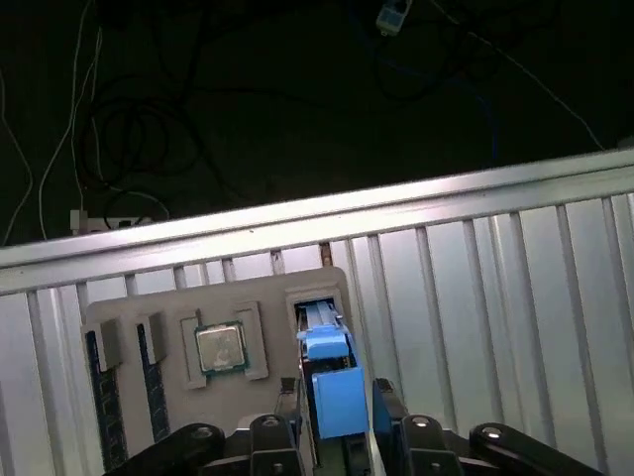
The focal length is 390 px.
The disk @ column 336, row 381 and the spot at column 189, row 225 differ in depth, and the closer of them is the disk @ column 336, row 381.
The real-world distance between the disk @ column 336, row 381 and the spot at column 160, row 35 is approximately 1273 mm.
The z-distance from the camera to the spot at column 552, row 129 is 1173 mm.
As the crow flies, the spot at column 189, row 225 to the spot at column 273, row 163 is 861 mm.
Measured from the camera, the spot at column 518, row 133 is 1170 mm away.
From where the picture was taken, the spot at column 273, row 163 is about 1147 mm away.
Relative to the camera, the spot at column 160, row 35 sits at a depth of 1139 mm.
